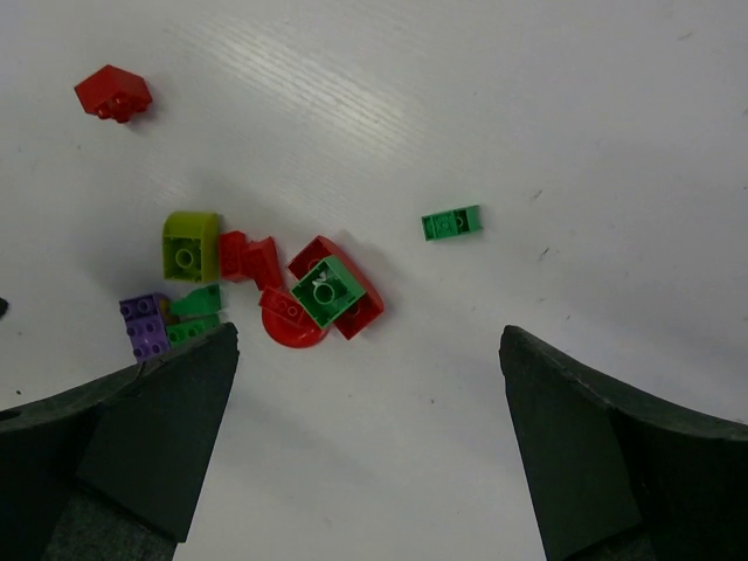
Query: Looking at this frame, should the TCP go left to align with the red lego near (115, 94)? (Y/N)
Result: Y
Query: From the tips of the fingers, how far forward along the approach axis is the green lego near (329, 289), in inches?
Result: 3.8 inches or so.
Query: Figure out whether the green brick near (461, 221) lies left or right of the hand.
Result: Right, that's it.
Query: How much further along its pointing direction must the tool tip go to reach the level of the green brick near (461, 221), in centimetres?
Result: About 12.3 centimetres.
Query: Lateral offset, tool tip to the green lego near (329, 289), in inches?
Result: Probably 1.1 inches left.
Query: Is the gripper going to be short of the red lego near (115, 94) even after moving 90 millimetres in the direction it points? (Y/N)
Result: Y
